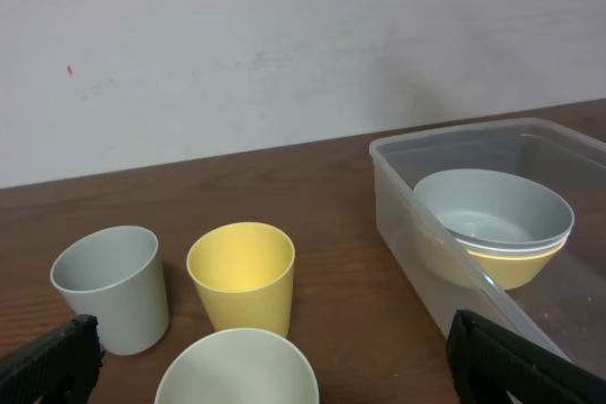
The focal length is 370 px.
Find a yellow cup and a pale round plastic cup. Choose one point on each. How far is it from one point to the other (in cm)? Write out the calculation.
Yellow cup: pixel (239, 259), depth ≈ 30.0 cm
Pale round plastic cup: pixel (85, 267), depth ≈ 29.1 cm
Difference in the image plane ≈ 12.3 cm
Depth difference = 30.0 − 29.1 = 0.9 cm
Straight-line distance = √(difference in the image plane² + depth difference²) = √(12.3² + 0.9²) = 12.3 cm
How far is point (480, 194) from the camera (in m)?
0.36
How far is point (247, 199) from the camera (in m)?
0.48
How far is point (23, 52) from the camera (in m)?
0.48
